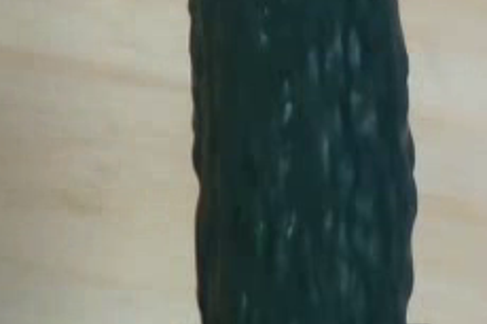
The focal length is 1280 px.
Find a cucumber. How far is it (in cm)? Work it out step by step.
Location: (305, 212)
Edge pixels: (200, 176), (412, 171)
Size in the image = sqrt((412 - 200)**2 + (176 - 171)**2) = 212 px
Physical size ~ 3.0 cm
Depth = focal length * physical size / size in the image = 1280 * 3.0 / 212 = 18.1 cm
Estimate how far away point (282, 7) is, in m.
0.178
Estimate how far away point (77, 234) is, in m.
0.377
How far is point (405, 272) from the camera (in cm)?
17.9
